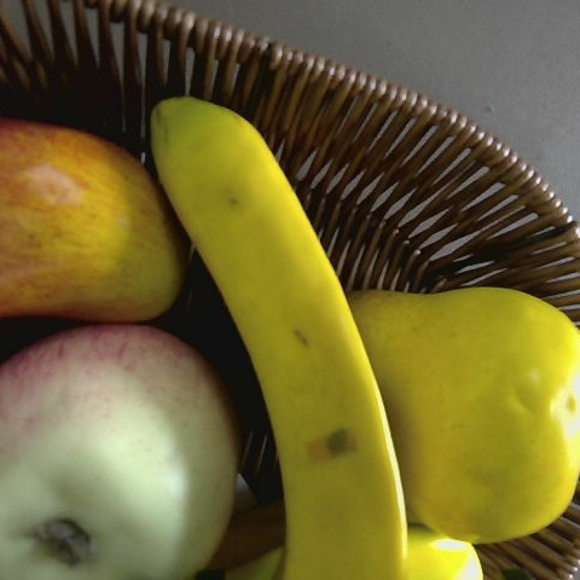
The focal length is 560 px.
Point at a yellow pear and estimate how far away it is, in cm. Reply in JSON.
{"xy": [488, 411], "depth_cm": 14.6}
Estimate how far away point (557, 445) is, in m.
0.147
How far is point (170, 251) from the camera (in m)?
0.152
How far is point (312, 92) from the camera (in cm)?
15.7
